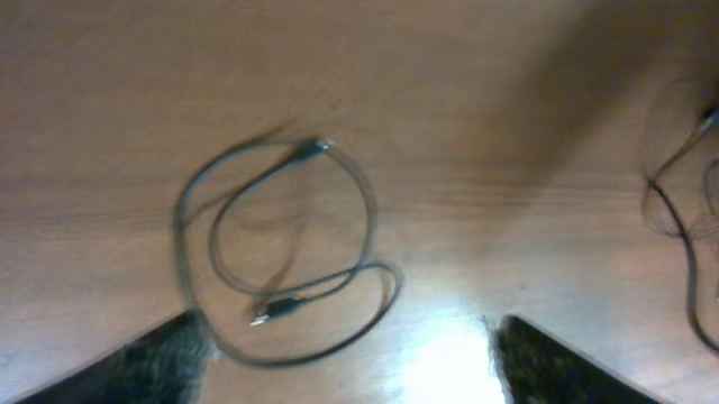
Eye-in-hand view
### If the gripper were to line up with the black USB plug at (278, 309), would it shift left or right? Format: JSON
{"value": "left"}

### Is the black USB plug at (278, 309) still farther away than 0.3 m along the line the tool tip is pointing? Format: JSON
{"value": false}

